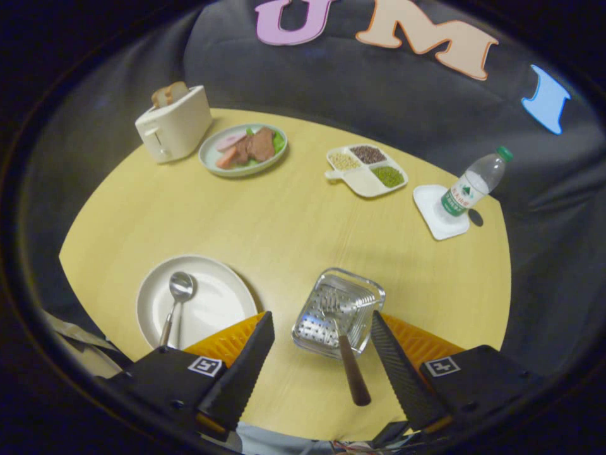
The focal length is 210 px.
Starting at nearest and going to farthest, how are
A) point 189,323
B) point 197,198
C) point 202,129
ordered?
point 189,323, point 197,198, point 202,129

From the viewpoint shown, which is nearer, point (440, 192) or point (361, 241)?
point (361, 241)

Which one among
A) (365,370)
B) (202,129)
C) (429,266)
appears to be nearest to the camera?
(365,370)

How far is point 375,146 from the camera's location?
18.78 inches

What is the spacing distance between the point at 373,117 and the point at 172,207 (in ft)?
1.810

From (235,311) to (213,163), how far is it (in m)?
0.355

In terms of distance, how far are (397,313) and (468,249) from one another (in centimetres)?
21.8

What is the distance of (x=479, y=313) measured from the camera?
0.249 metres

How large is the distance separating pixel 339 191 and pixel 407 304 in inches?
10.32

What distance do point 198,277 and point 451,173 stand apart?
2.231 feet

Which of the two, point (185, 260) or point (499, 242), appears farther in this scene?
point (499, 242)

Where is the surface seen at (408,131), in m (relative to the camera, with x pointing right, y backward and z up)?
(0.274, -0.450, 0.303)

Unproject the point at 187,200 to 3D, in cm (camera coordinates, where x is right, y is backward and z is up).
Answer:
(-23.6, -37.2, 6.4)

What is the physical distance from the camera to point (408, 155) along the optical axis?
468mm

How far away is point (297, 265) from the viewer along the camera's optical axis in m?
0.310

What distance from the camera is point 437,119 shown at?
14.59 inches

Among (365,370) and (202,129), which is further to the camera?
(202,129)

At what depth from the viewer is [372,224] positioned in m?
0.349

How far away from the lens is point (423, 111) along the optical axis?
1.222ft

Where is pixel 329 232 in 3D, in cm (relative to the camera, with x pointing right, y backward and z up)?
(4.3, -33.9, -1.0)

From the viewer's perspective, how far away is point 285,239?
0.333 metres

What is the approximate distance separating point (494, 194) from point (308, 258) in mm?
583

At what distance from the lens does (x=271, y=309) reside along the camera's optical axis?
278 millimetres
